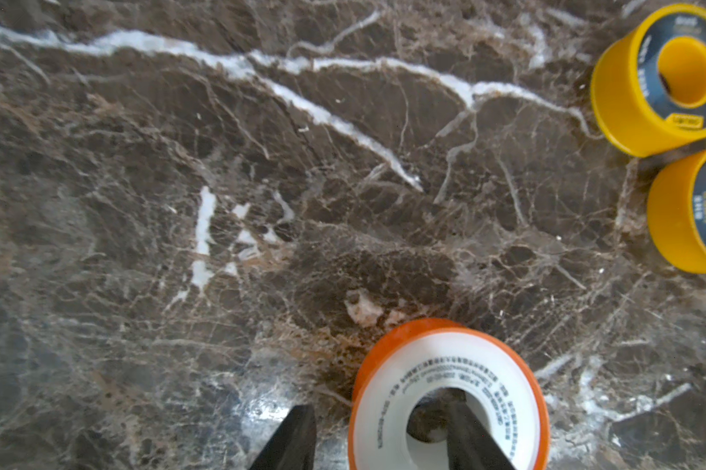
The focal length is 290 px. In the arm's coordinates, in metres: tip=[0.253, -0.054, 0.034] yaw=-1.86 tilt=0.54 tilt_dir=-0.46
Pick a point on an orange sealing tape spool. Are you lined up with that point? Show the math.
Orange sealing tape spool: pixel (654, 114)
Where the gripper would land: (377, 407)
Error right in the image ≈ 0.115 m
Error up in the image ≈ 0.106 m
Image right, in the arm's axes = (cos(yaw), sin(yaw)) = (cos(-1.86), sin(-1.86)) = (-0.285, -0.958)
Image up, in the arm's axes = (-sin(yaw), cos(yaw)) = (0.958, -0.285)
Move = error right · image right + error up · image up = 0.115 · (-0.285, -0.958) + 0.106 · (0.958, -0.285) = (0.069, -0.140) m
Goal = tip + move = (0.253, -0.054) + (0.069, -0.140) = (0.322, -0.194) m
Distance to move = √(0.069² + (-0.140)²) = 0.156 m
Lined up (within 0.02 m)? 0.156 ≥ 0.02, so no
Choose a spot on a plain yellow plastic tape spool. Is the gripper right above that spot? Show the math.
Plain yellow plastic tape spool: pixel (674, 206)
Where the gripper would land: (377, 407)
Error right in the image ≈ 0.130 m
Error up in the image ≈ 0.071 m
Image right, in the arm's axes = (cos(yaw), sin(yaw)) = (cos(-1.86), sin(-1.86)) = (-0.285, -0.958)
Image up, in the arm's axes = (-sin(yaw), cos(yaw)) = (0.958, -0.285)
Move = error right · image right + error up · image up = 0.130 · (-0.285, -0.958) + 0.071 · (0.958, -0.285) = (0.031, -0.145) m
Goal = tip + move = (0.253, -0.054) + (0.031, -0.145) = (0.284, -0.199) m
Distance to move = √(0.031² + (-0.145)²) = 0.148 m
Lined up (within 0.02 m)? 0.148 ≥ 0.02, so no
